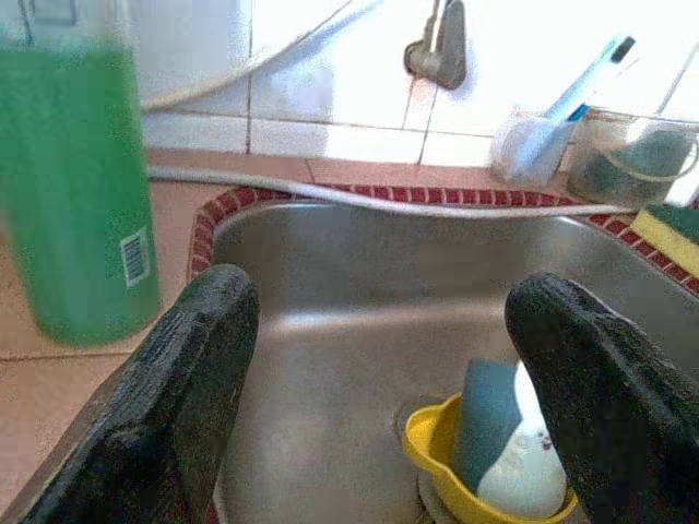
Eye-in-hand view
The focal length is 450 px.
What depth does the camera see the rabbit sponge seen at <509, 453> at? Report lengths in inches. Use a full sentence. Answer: Looking through the camera, the rabbit sponge seen at <509, 453> is about 11.1 in away.
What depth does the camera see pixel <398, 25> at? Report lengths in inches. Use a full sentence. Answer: Looking through the camera, pixel <398, 25> is about 16.1 in away.
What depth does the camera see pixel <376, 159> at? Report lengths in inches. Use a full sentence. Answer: Looking through the camera, pixel <376, 159> is about 18.9 in away.
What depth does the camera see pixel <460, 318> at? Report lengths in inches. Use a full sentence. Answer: Looking through the camera, pixel <460, 318> is about 19.8 in away.
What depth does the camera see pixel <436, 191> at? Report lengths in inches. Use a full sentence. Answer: Looking through the camera, pixel <436, 191> is about 17.3 in away.
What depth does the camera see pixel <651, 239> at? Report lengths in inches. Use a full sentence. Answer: Looking through the camera, pixel <651, 239> is about 16.2 in away.
